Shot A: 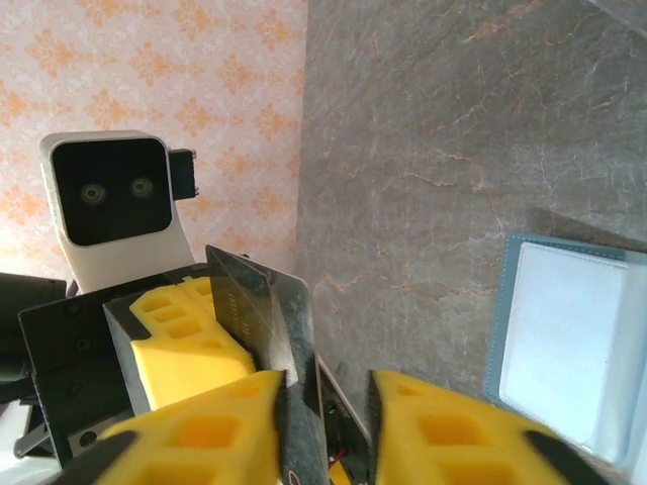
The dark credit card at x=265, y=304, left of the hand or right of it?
left
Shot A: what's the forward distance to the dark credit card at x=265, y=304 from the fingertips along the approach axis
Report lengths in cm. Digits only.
1.5
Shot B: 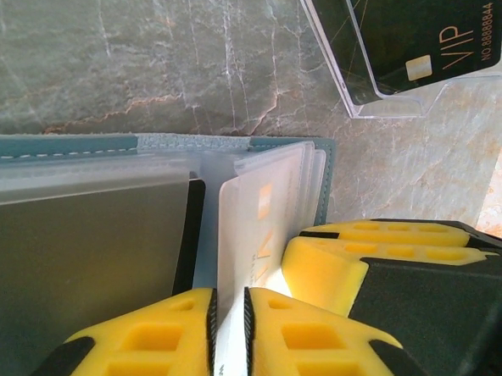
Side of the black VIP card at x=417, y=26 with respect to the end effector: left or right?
right
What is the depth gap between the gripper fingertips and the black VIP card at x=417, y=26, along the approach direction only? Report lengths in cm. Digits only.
6.2
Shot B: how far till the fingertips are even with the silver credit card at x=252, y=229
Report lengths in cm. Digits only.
1.5
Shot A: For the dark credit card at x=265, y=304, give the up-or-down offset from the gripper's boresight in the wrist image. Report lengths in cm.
1.3 up
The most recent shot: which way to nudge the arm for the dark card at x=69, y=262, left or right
left
